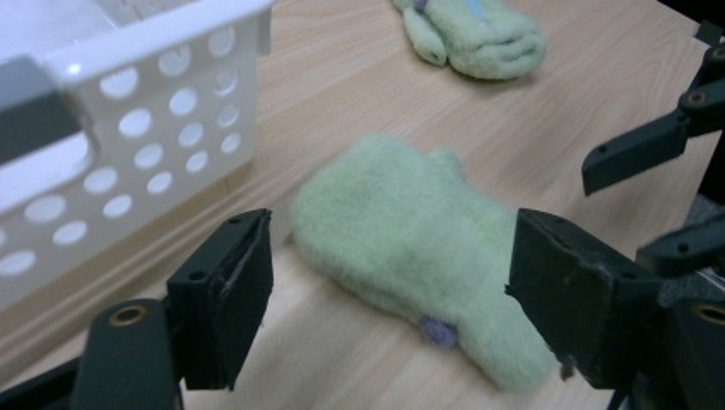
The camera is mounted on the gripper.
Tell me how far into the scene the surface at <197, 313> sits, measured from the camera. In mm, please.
roughly 65 mm
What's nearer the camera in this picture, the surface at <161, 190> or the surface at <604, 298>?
the surface at <604, 298>
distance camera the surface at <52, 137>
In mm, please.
roughly 75 mm
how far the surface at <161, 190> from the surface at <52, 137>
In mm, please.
roughly 58 mm
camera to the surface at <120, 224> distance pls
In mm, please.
roughly 128 mm
